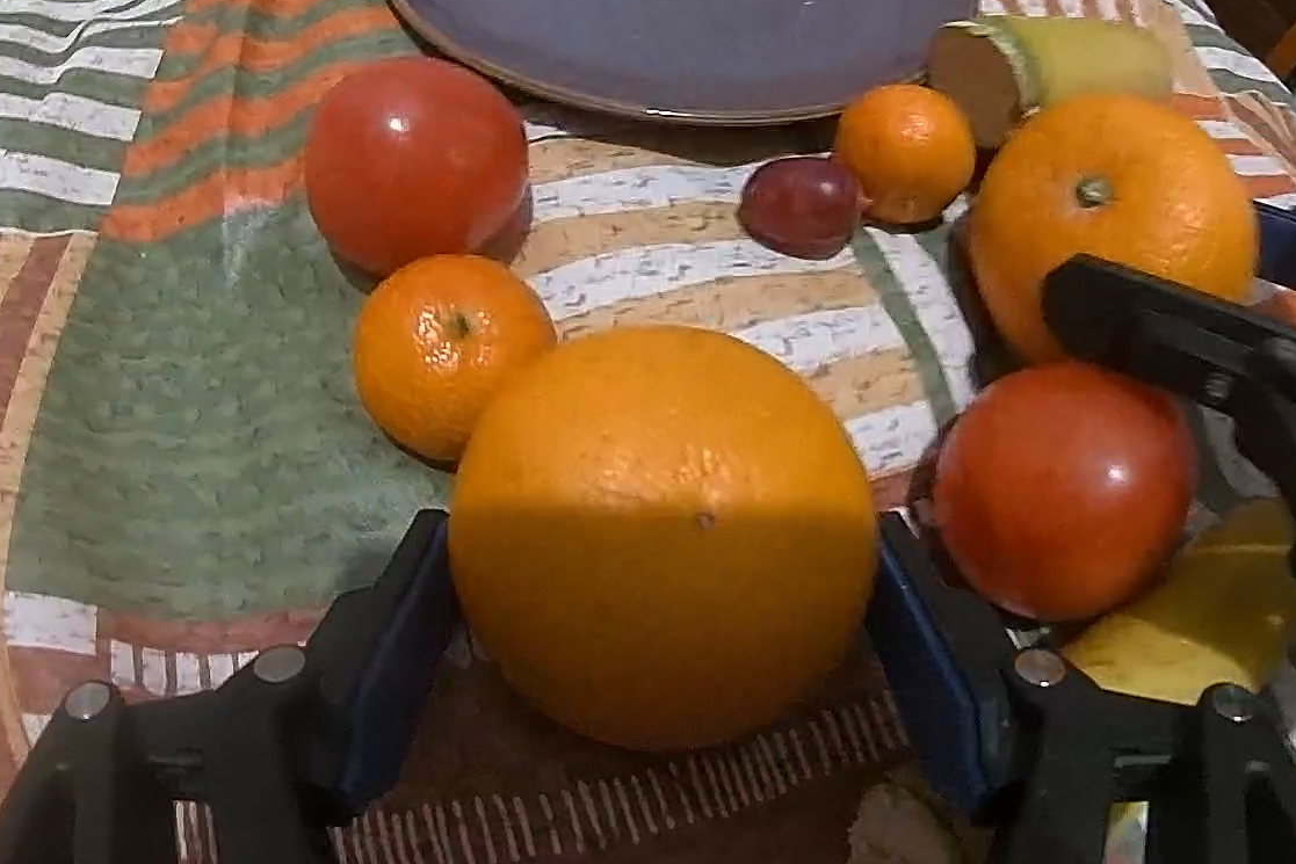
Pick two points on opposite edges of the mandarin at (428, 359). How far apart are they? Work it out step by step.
Actual span ≈ 3.6 cm
Opposite edges: (375, 423), (507, 266)
Span in the image = √((507 - 375)² + (423 - 266)²) = 205 px
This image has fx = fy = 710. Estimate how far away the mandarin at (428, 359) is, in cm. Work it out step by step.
Distance = focal length · actual span / span in the image = 710 · 3.6 / 205 = 12.5 cm
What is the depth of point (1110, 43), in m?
0.167
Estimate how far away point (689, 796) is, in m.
0.099
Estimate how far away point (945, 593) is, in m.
0.087
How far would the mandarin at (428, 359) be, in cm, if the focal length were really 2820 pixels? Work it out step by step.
Distance = focal length · actual span / span in the image = 2820 · 3.6 / 205 = 49.5 cm
